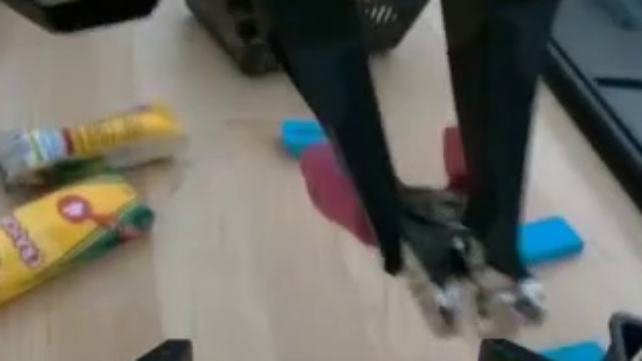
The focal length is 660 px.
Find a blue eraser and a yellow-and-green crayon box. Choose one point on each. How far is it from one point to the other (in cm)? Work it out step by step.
Blue eraser: pixel (296, 128), depth ≈ 37.8 cm
Yellow-and-green crayon box: pixel (5, 256), depth ≈ 26.7 cm
Offset across the image ≈ 14.3 cm
Depth offset = 37.8 - 26.7 = 11.1 cm
Distance = sqrt(offset across the image^2 + depth offset^2) = sqrt(14.3^2 + 11.1^2) = 18.1 cm
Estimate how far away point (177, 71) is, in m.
0.410
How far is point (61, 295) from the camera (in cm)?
28.5
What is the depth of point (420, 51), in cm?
48.6
